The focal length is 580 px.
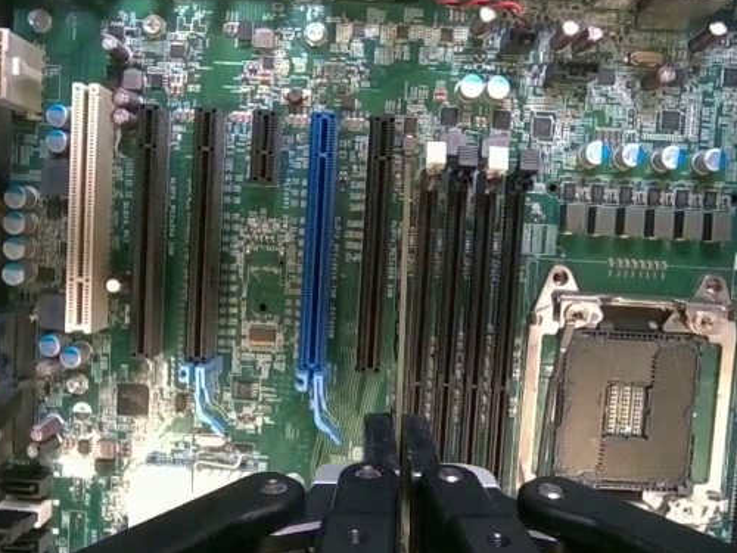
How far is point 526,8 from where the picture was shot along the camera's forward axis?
20.5 cm

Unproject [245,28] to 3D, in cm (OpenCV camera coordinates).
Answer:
(-4.4, -8.8, 20.2)

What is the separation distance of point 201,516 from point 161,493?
0.13 metres

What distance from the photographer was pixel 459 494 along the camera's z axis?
10.3cm

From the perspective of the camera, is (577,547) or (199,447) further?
(199,447)

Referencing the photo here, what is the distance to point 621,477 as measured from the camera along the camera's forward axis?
216 millimetres

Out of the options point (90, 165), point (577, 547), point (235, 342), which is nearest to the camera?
point (577, 547)

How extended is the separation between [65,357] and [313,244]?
0.10 meters

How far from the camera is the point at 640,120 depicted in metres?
0.21

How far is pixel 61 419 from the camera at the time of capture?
8.33 inches

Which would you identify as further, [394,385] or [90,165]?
[394,385]

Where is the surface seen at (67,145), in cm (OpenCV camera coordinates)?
(-10.5, -4.6, 19.7)

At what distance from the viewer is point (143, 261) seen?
198 mm

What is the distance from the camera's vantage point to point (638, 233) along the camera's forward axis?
20.5 cm

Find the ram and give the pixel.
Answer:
[403, 280]

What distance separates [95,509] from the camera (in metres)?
0.21

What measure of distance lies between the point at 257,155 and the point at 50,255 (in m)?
0.09

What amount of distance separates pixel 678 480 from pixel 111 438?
21.1cm
